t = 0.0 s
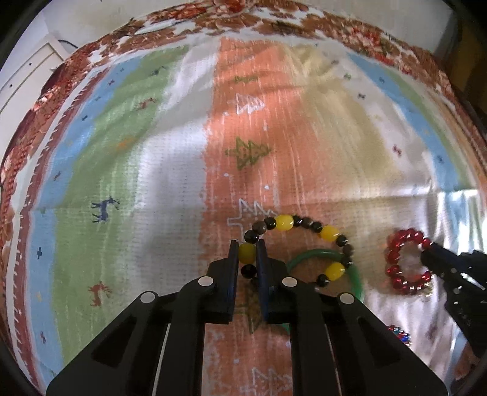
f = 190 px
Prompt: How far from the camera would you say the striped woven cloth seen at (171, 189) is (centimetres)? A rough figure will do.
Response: 15

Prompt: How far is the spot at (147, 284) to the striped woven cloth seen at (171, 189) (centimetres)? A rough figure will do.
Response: 8

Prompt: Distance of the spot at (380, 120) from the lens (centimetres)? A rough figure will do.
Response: 20

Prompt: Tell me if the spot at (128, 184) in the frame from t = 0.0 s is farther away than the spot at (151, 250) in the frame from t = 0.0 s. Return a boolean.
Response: True

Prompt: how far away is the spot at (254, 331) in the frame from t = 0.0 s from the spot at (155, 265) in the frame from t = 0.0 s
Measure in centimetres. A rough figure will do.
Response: 9

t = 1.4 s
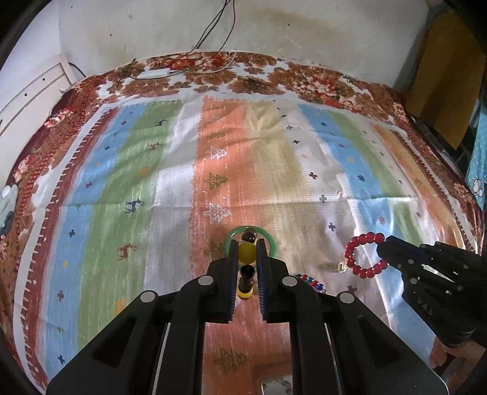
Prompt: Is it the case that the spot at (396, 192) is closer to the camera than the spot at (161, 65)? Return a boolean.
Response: True

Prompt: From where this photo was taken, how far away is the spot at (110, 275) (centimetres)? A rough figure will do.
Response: 20

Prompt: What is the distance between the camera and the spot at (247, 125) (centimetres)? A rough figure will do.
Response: 44

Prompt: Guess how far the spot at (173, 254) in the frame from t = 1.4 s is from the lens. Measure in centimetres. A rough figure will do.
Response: 24

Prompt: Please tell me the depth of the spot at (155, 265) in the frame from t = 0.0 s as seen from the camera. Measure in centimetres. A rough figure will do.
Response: 13

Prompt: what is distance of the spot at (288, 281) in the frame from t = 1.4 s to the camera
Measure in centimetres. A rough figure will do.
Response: 7

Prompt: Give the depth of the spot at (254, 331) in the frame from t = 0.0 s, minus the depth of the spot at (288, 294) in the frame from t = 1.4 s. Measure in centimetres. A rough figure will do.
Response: 4

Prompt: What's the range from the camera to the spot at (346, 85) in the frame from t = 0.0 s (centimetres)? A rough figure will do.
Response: 23

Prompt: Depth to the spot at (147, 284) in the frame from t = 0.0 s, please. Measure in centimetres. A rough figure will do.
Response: 12

